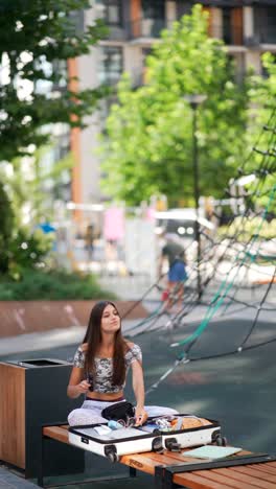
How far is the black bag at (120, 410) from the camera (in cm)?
784.8
